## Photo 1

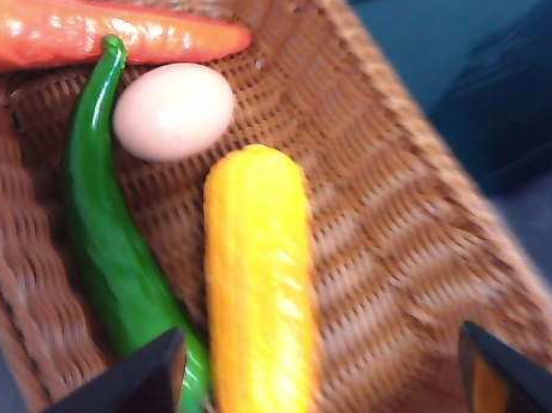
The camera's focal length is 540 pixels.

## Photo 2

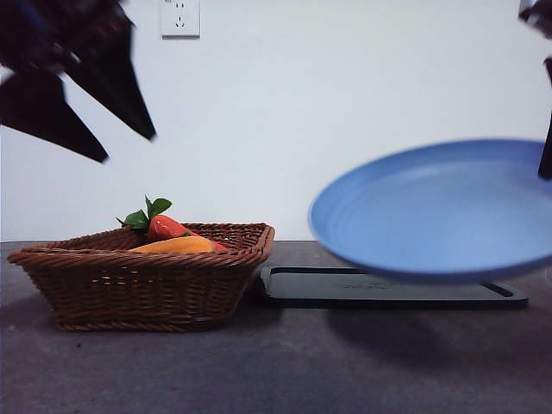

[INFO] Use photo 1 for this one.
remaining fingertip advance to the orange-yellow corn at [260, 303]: 9 cm
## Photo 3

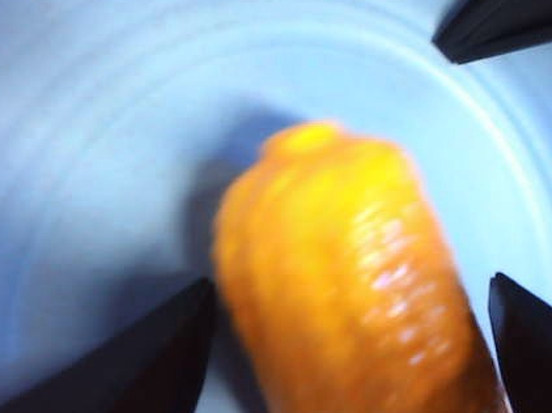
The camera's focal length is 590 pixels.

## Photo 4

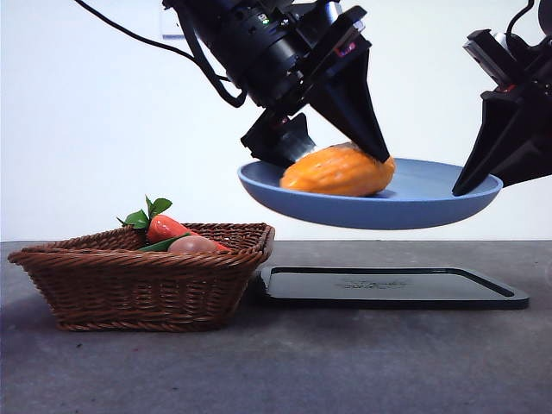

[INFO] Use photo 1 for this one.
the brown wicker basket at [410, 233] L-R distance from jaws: right: 4 cm
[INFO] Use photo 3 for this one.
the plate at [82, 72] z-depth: 13 cm
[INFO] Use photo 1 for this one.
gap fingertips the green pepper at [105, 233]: 14 cm
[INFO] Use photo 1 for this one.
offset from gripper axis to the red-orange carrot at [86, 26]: left: 11 cm, up: 6 cm
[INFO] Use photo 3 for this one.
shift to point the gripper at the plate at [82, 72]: left: 6 cm, up: 4 cm
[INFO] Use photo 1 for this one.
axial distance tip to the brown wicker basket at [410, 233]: 15 cm
